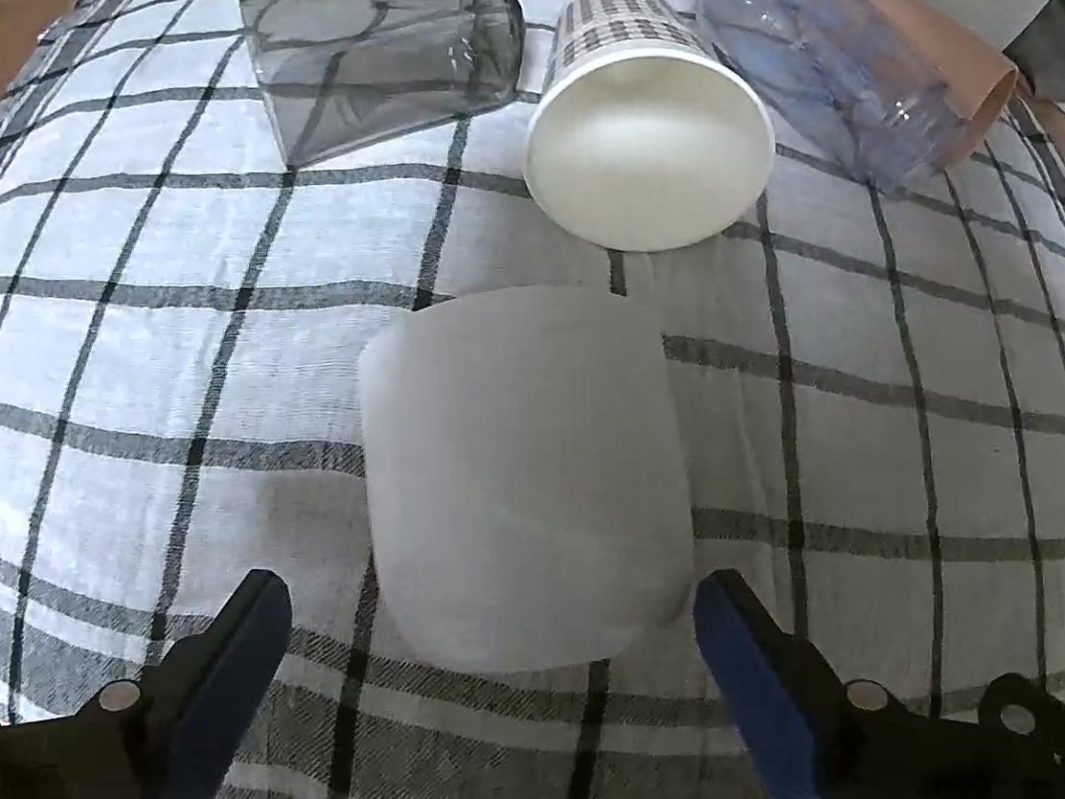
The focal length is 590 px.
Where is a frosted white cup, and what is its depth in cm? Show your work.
Pixel: (522, 477)
Opposite edges: (503, 289), (549, 669)
Apparent size = √((549 - 503)² + (669 - 289)²) = 383 px
True size ≈ 7.0 cm
Depth = focal length · true size / apparent size = 590 · 7.0 / 383 = 10.8 cm
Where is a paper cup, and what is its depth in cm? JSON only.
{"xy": [644, 122], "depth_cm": 14.4}
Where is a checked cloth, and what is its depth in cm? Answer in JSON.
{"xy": [115, 342], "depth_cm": 17.3}
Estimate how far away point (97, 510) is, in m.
0.15
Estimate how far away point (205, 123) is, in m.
0.21
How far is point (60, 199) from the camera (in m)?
0.20
